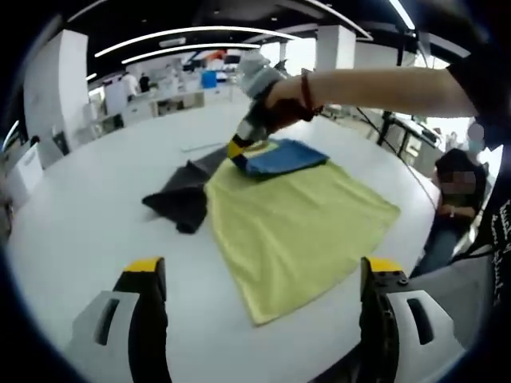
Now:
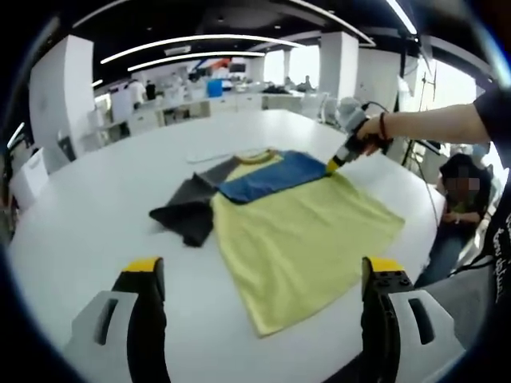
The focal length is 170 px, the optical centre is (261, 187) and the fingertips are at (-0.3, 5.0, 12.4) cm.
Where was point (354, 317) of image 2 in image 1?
[351, 307]
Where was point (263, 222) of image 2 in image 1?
[257, 208]
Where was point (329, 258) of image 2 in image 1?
[324, 244]
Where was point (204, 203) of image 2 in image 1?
[198, 188]
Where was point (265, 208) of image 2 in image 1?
[259, 194]
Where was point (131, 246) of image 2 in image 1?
[125, 234]
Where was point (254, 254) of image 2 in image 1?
[248, 240]
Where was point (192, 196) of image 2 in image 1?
[186, 183]
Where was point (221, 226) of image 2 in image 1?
[215, 212]
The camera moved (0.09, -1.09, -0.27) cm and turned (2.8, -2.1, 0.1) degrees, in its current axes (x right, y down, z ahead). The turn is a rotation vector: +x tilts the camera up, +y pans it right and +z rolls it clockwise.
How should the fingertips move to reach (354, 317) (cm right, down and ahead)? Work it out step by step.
Same point in image 1: (351, 307)
Lens distortion: too large to triangulate
Depth by eye ≈ 14.9 cm
Right of the camera ≈ 12.3 cm
Down from the camera ≈ 17.4 cm
Offset = (right, down, depth) - fingertips = (12.3, 17.4, 14.9) - (-0.3, 5.0, 12.4) = (12.6, 12.4, 2.5) cm
Would the fingertips close on that exact spot? no
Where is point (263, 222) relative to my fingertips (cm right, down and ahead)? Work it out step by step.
Same point in image 1: (257, 208)
Lens distortion: small
Corrected for the turn = (257, 208) rotated by (-2.8, 2.1, -0.1) degrees = (263, 216)
Shift in y = 216 - 222 = -6 px, too small to triangulate
Depth by eye ≈ 29.5 cm
Right of the camera = (x - centre x) · depth / focal length = (263 - 261) · 29.5 / 170 = 0.3 cm
Down from the camera = (y - centre y) · depth / focal length = (222 - 187) · 29.5 / 170 = 6.1 cm
Offset = (right, down, depth) - fingertips = (0.3, 6.1, 29.5) - (-0.3, 5.0, 12.4) = (0.6, 1.1, 17.1) cm
Would the fingertips close on that exact spot? no
